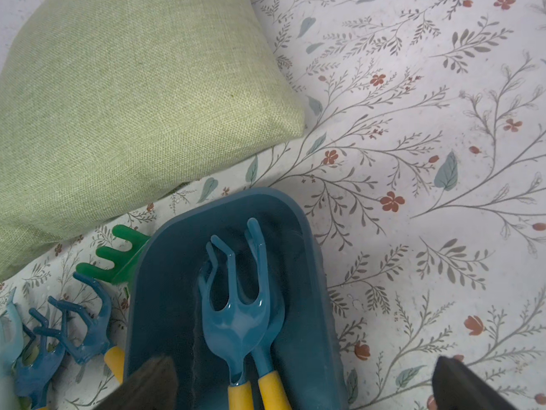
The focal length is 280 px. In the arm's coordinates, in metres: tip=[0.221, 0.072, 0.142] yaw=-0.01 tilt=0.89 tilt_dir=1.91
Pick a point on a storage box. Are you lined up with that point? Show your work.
Storage box: pixel (162, 301)
Where the gripper would land if it went straight down: (375, 351)
Gap right in the image ≈ -0.178 m
Gap up in the image ≈ 0.033 m
Image right, in the arm's axes = (cos(yaw), sin(yaw)) = (cos(-0.01), sin(-0.01)) = (1.000, -0.010)
Image up, in the arm's axes = (-sin(yaw), cos(yaw)) = (0.010, 1.000)
Move = gap right × image right + gap up × image up = -0.178 × (1.000, -0.010) + 0.033 × (0.010, 1.000) = (-0.178, 0.035) m
Target = tip + move = (0.221, 0.072) + (-0.178, 0.035) = (0.043, 0.107) m
Length of the move = √((-0.178)² + 0.035²) = 0.181 m
Lined up (within 0.02 m)? 0.181 ≥ 0.02, so no
